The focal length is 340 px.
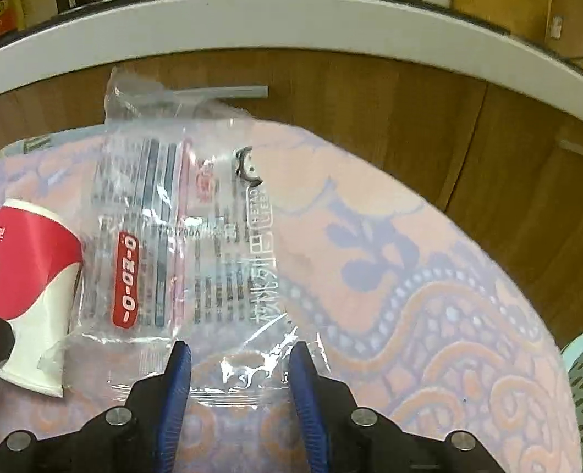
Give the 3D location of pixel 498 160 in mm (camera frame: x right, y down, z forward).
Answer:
(254, -97, 352)

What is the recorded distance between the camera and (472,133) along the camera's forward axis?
33.0cm

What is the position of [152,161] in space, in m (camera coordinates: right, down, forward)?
(-0.084, -0.048, 0.194)

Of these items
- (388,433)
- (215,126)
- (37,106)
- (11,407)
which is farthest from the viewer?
(37,106)

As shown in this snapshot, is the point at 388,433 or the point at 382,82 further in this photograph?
the point at 382,82

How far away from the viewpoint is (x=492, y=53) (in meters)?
0.25

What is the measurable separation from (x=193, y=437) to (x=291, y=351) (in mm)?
49

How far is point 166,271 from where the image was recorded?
0.15m

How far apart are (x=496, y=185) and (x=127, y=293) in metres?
0.43

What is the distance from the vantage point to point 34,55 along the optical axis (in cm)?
22.5

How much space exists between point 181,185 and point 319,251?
0.283 ft

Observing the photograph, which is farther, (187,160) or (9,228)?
(187,160)

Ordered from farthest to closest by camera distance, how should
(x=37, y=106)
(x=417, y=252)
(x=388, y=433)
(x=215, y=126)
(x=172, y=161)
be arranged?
(x=37, y=106) > (x=215, y=126) > (x=172, y=161) > (x=417, y=252) > (x=388, y=433)

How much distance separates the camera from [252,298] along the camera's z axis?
145 mm

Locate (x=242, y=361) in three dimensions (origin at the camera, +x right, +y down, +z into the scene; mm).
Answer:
(-18, 49, 125)

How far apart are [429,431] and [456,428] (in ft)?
0.04

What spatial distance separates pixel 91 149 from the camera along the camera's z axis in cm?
22.2

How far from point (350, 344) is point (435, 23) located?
27.9 cm

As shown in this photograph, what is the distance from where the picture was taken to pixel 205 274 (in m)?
0.15

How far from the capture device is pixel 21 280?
10.2 centimetres

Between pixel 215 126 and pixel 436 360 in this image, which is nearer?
pixel 436 360

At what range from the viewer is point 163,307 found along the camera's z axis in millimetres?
138

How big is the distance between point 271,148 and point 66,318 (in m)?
0.17
